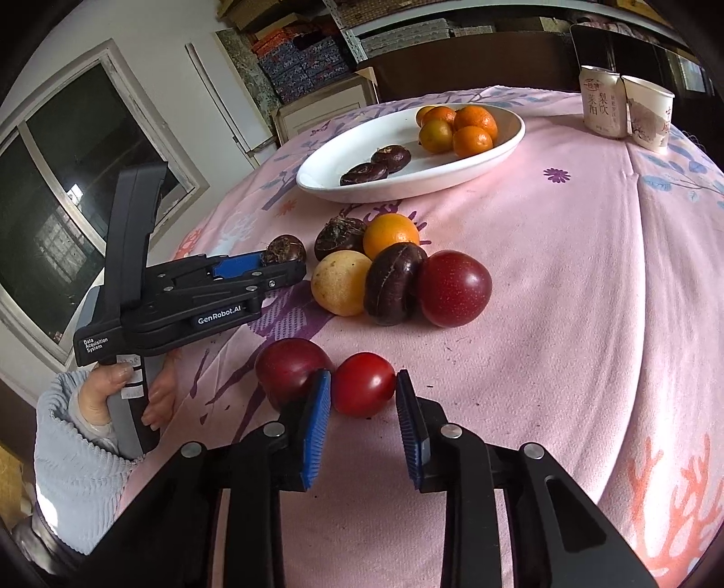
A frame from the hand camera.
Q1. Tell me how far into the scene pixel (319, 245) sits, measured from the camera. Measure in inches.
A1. 7.9 inches

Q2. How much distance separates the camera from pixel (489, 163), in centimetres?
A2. 17.9 centimetres

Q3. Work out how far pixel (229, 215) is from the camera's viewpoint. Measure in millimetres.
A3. 397 millimetres

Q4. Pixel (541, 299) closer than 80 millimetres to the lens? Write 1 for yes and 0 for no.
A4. 0

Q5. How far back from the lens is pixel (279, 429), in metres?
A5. 0.077 metres

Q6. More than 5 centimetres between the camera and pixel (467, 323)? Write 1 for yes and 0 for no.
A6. 1

